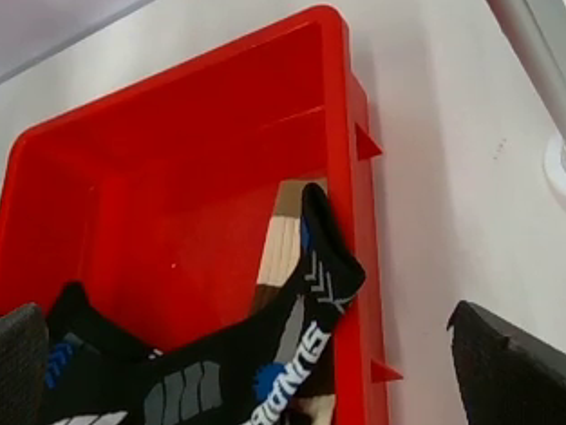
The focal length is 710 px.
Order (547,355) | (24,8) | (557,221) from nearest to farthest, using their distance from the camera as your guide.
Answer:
(547,355)
(557,221)
(24,8)

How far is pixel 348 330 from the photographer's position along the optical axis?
1.098 ft

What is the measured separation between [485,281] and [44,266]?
32.6 cm

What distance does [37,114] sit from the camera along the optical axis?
70.1 centimetres

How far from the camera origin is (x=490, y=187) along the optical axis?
413 mm

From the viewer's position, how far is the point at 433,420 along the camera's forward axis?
37.4 cm

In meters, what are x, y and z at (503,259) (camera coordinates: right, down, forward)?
(0.121, 0.026, 0.391)

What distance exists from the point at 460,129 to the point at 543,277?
110 mm

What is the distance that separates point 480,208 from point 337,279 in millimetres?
128

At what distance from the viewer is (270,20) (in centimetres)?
57.6

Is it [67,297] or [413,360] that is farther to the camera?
[67,297]

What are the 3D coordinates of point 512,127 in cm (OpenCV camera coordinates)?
(13.5, -5.0, 42.2)

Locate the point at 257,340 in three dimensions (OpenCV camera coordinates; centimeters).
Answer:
(-1.5, 7.5, 41.2)

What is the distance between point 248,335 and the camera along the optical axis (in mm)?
418

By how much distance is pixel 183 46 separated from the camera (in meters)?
0.624

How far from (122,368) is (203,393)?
72 mm

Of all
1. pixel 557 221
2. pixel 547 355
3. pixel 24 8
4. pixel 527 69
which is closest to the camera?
pixel 547 355

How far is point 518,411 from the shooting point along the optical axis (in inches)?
4.47

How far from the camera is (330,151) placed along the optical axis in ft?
1.260

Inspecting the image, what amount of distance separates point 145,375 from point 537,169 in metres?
0.265

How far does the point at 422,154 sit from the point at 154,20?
0.334 metres

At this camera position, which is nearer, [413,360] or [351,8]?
[413,360]
